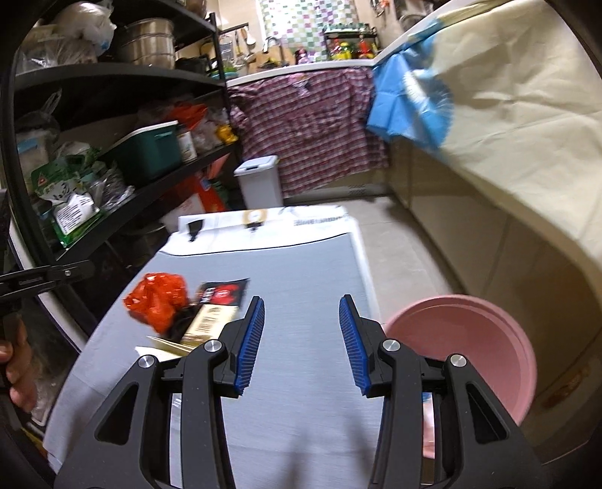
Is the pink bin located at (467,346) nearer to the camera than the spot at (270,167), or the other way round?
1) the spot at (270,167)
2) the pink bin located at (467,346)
2

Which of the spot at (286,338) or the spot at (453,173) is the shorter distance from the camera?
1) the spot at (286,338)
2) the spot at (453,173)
1

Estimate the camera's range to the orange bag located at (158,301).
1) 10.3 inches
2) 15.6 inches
1

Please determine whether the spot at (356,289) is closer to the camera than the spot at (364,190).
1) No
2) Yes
2

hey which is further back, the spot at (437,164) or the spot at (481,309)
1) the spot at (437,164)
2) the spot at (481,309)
1

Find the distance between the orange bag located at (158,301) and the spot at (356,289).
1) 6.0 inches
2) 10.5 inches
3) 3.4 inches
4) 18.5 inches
2

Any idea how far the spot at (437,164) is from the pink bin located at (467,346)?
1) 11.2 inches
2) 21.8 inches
2

